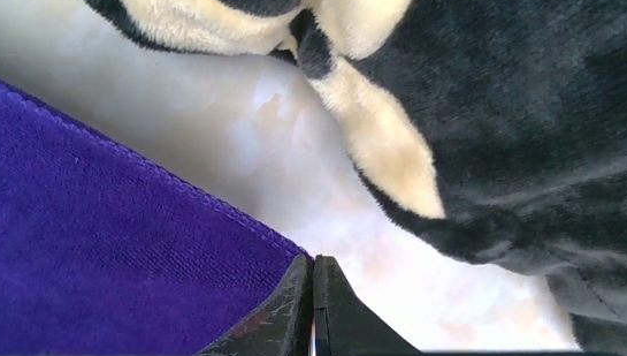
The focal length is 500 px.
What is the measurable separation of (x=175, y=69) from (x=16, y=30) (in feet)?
0.218

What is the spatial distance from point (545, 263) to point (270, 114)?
13.9 cm

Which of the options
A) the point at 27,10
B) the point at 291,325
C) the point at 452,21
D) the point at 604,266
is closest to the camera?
the point at 291,325

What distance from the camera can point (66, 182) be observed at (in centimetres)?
19.5

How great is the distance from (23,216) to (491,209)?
182mm

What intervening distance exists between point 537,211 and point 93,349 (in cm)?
18.2

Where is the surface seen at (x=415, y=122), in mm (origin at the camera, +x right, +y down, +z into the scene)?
(35, -19, 171)

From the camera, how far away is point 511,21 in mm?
122

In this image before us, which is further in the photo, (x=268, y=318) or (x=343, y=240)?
(x=343, y=240)

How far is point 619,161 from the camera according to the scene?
136 mm

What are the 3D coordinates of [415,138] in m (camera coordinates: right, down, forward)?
(0.037, -0.014, 0.177)

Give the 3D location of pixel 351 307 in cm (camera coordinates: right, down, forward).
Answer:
(0.8, 2.6, 10.1)

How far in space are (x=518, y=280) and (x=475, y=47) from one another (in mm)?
180

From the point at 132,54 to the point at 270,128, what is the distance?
2.75 inches

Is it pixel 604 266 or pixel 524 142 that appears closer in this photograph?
pixel 524 142

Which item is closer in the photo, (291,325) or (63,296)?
(291,325)

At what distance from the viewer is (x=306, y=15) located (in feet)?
0.581

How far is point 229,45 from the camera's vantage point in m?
0.189

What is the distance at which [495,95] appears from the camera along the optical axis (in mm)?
140

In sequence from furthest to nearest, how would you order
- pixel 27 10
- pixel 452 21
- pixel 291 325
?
pixel 27 10 → pixel 452 21 → pixel 291 325

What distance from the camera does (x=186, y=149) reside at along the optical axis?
232 mm

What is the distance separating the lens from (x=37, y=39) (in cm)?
21.9

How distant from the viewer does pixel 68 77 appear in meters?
0.222
